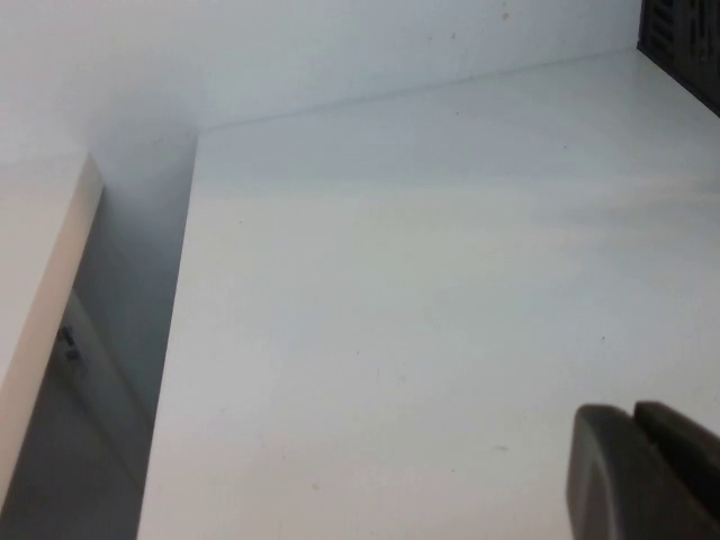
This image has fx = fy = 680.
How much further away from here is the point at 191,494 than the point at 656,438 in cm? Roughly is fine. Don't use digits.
twenty-one centimetres
